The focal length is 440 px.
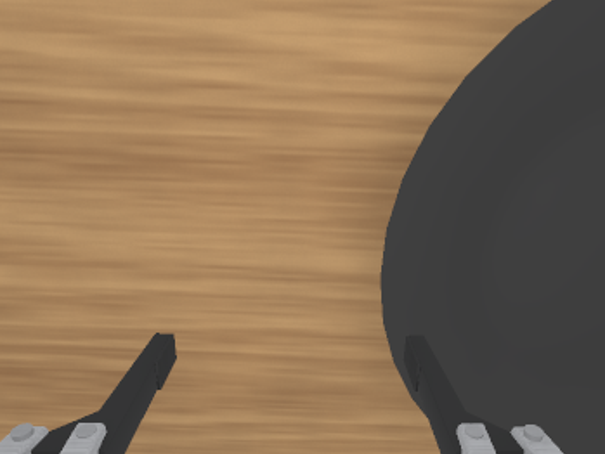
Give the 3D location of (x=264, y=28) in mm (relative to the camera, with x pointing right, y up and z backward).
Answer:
(-15, 79, -182)

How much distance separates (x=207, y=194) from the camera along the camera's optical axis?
0.20 m

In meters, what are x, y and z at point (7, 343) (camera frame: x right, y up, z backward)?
(-0.153, -0.062, -0.231)

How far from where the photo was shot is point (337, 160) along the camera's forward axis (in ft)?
0.64

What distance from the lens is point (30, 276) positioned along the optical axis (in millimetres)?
219

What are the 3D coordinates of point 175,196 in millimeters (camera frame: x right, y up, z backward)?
(-57, 13, -204)

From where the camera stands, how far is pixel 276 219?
0.668 ft

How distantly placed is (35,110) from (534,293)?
0.24 meters

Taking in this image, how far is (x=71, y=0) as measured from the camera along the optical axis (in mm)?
184

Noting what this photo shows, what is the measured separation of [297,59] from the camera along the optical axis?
18.4cm

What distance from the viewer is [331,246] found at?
0.675 feet

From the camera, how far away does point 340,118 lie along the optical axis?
190mm

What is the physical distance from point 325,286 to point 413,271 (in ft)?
0.15

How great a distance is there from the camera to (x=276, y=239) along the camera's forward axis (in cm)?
20.7
